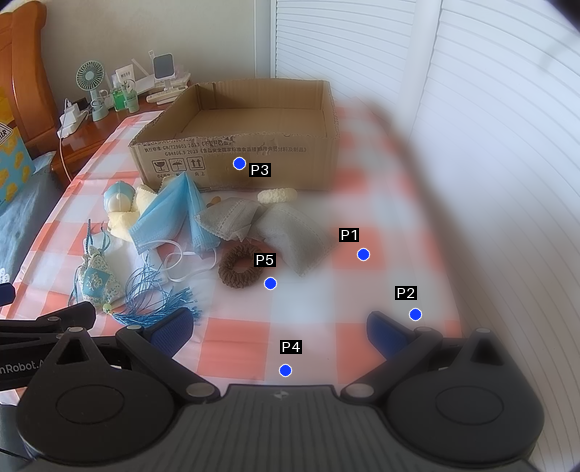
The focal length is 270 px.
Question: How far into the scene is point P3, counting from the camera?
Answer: approx. 12 inches

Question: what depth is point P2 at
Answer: approx. 9 inches

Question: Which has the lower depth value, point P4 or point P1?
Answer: point P4

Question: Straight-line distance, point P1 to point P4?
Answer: approx. 6 inches

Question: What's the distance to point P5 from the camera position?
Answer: approx. 10 inches

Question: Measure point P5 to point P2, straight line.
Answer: approx. 6 inches

